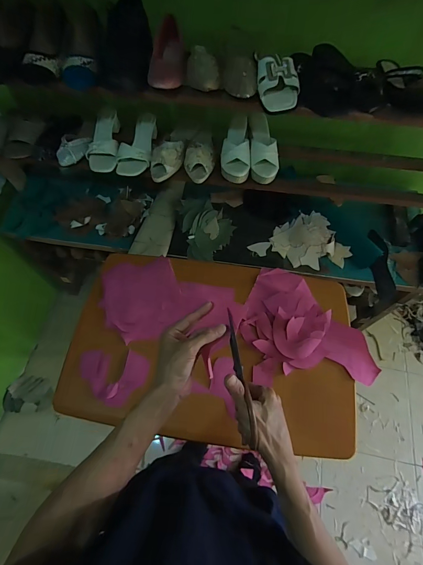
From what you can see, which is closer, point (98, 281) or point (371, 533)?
point (98, 281)

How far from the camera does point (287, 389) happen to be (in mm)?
739

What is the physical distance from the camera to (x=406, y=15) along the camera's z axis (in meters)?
0.79

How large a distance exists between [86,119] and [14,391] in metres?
1.21

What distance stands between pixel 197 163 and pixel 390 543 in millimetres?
1557

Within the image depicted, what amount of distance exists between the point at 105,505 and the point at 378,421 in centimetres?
134.8

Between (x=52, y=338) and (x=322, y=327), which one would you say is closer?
(x=322, y=327)

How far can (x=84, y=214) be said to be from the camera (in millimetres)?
1041

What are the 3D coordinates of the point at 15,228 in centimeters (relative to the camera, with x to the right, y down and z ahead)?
(-73.1, -20.2, 109.9)

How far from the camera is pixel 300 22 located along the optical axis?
0.79 metres

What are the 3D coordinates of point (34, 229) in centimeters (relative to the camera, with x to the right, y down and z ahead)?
(-64.5, -19.3, 107.1)

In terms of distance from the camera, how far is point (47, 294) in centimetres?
138.3

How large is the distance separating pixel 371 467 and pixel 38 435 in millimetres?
1441

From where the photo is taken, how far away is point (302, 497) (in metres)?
0.37

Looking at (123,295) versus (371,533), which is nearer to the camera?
(123,295)

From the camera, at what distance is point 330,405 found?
2.381 feet

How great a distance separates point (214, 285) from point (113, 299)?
0.947ft

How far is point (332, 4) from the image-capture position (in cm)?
77.3

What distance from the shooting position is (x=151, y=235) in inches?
39.18

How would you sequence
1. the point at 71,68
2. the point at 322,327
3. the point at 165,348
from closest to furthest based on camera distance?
the point at 165,348 < the point at 71,68 < the point at 322,327

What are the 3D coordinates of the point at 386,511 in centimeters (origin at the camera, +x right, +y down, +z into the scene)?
(69.9, 91.7, 117.8)

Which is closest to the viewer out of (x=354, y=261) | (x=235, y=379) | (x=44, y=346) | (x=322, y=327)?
(x=235, y=379)

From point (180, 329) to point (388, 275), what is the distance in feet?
2.71
